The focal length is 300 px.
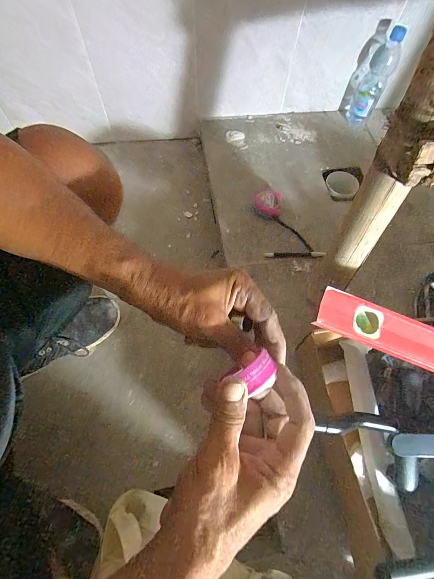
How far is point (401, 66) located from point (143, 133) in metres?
0.71

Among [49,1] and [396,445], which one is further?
[49,1]

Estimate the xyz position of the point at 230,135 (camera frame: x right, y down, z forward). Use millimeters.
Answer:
(38, -446, 842)

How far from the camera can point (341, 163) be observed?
0.79m

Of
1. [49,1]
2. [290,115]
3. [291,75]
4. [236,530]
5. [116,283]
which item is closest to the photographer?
[236,530]

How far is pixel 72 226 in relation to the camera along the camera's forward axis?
0.29m

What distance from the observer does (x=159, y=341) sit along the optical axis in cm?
66.6

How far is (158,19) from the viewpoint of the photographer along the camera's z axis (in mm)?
654

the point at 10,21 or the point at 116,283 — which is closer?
the point at 116,283

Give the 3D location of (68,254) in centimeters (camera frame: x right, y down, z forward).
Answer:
(-13.8, -3.3, 28.1)

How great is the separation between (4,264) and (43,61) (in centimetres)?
59.3

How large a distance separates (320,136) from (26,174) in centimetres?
83.0

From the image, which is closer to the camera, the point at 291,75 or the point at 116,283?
the point at 116,283

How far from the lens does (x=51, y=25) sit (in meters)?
0.64

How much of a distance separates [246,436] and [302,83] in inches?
35.98

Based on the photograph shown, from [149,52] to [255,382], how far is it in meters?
0.82

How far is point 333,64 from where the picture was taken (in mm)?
734

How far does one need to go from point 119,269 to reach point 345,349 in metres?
0.43

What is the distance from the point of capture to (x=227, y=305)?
0.28m

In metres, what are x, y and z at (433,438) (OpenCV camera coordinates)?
(0.268, 0.184, 0.359)

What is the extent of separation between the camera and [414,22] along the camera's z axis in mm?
691

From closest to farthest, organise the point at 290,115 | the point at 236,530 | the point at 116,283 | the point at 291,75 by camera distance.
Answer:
1. the point at 236,530
2. the point at 116,283
3. the point at 291,75
4. the point at 290,115

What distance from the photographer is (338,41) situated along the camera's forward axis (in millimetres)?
673
